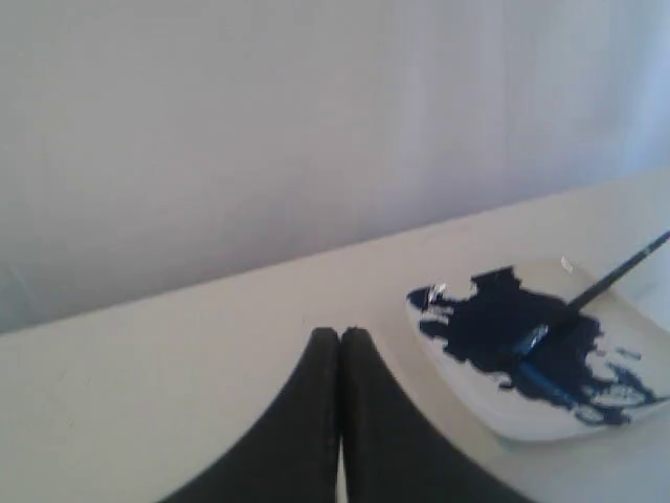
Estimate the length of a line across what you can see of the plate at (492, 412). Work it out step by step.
Actual size ≈ 23.0 cm
Edges: (439, 372), (655, 327)
Size in the image = √((655 - 439)² + (372 - 327)²) = 221 px
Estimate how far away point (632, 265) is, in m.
0.647
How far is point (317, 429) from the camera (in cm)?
7.6
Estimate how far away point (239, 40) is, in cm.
58.7
